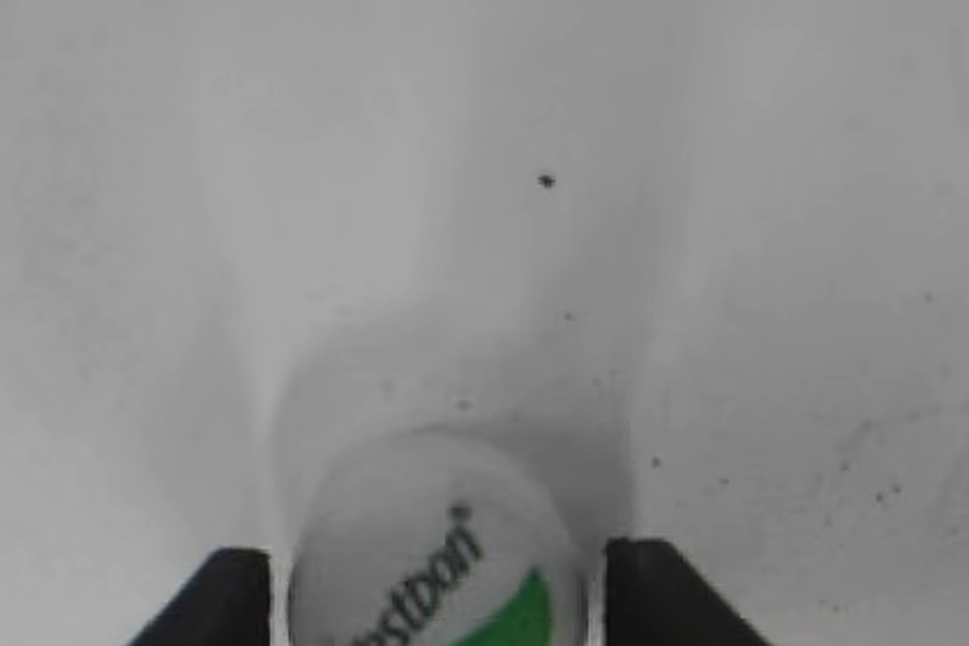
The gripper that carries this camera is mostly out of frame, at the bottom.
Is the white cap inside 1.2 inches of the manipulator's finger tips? Yes
